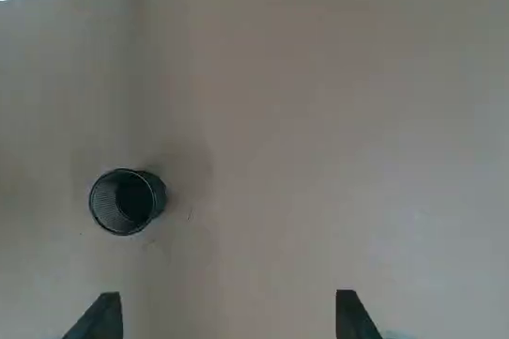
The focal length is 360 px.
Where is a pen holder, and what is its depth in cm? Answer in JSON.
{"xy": [127, 202], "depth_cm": 57.5}
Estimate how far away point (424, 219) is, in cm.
57.9
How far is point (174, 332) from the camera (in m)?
0.57
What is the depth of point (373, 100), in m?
0.58
